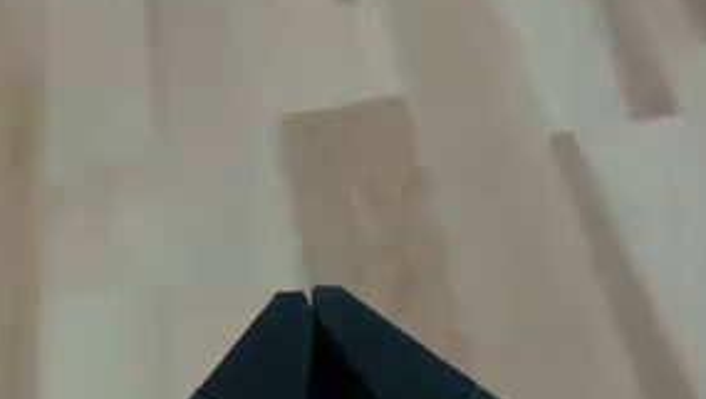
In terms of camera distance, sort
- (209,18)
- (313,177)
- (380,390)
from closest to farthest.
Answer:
(380,390) < (313,177) < (209,18)

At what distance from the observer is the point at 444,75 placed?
0.987 feet

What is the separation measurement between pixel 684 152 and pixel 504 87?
0.063 metres

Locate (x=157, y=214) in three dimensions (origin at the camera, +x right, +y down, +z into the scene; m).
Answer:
(-0.069, 0.005, 0.275)

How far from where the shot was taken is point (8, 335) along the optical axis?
0.255m

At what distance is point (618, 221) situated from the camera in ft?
0.904

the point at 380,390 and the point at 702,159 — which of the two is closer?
the point at 380,390

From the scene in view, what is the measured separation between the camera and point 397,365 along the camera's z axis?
83 millimetres

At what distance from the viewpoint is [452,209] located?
10.92 inches

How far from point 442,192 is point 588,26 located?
0.291 feet

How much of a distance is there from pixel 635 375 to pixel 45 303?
0.614ft

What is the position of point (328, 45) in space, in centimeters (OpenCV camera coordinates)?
(-1.0, -5.8, 30.7)

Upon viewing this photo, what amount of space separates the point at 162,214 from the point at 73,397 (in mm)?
68

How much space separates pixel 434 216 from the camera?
27.6cm

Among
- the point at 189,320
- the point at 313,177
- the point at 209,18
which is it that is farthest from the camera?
the point at 209,18

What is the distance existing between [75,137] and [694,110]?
21.9 cm

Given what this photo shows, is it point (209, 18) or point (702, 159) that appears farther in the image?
point (209, 18)

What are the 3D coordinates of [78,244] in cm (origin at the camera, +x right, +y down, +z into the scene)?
(-9.6, 1.6, 27.0)

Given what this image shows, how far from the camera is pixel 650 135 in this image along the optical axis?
0.952 ft

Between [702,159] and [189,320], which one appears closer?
[189,320]

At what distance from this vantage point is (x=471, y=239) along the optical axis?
0.272 metres

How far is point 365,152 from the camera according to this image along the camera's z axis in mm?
287

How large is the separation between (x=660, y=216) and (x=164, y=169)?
0.167 m
